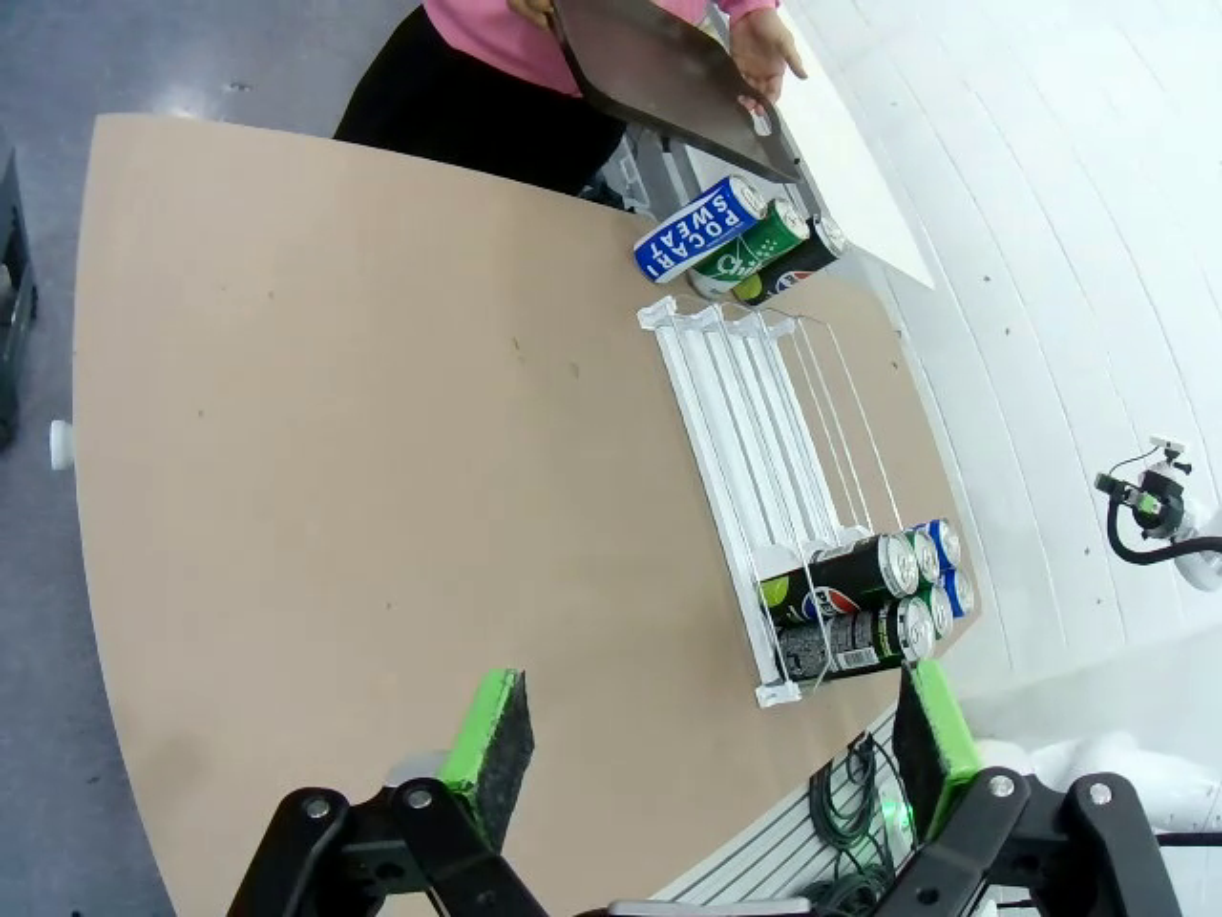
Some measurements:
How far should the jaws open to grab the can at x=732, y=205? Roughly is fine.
That'd be about 5 centimeters.
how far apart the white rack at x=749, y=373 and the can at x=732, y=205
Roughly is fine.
Roughly 20 centimeters.
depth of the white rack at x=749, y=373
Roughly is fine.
Looks like 73 centimeters.
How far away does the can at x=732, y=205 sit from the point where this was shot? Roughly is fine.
About 59 centimeters from the camera.
